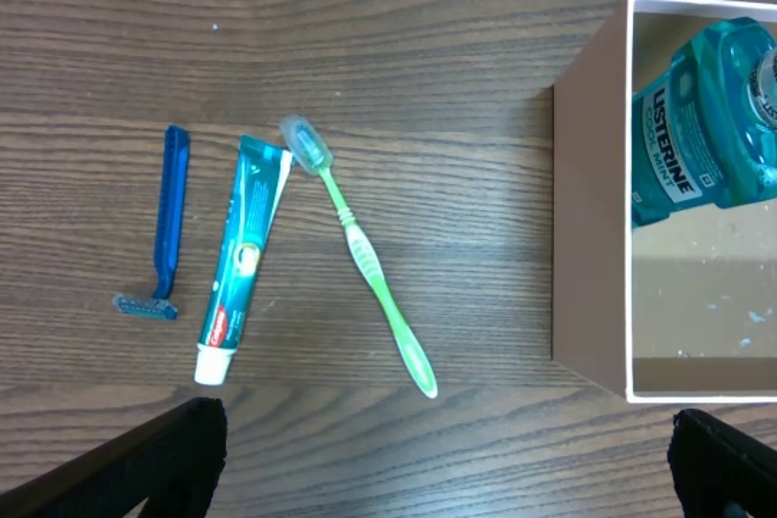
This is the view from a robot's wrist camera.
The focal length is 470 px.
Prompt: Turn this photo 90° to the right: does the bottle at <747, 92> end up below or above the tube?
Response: Below

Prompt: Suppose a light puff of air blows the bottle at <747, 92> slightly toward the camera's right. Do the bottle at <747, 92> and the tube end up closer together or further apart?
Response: Further apart

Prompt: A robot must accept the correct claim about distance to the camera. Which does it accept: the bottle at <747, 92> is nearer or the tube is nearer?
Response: The bottle is nearer

